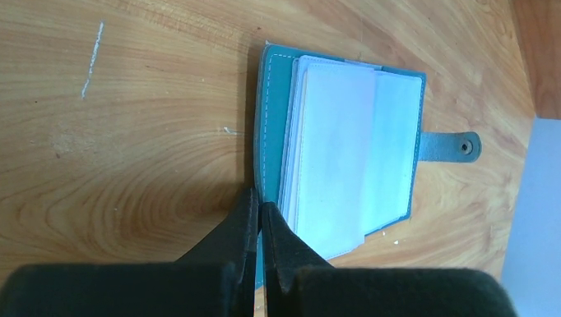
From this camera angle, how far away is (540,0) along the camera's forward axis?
0.382m

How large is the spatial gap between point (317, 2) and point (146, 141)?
0.104 m

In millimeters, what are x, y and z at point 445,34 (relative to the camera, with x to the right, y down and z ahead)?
(128, -97, 282)

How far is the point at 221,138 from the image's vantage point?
13.7cm

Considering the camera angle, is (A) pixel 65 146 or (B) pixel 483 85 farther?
(B) pixel 483 85

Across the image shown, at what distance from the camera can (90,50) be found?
0.097m

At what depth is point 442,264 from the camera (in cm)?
37.0

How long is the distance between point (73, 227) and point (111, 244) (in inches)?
0.54

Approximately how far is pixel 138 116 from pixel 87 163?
21 millimetres

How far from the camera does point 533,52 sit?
0.467 metres

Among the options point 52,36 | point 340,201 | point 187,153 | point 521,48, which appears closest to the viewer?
point 52,36

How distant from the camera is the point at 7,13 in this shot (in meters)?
0.083

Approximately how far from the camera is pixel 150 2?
0.108 meters

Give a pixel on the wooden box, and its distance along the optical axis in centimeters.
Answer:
(547, 53), 46.1 centimeters

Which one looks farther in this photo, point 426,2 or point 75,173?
point 426,2

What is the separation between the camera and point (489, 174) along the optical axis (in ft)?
1.489

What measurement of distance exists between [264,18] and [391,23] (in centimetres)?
10.9

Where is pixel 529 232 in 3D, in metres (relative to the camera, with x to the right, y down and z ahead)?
(0.468, 0.139, 0.683)
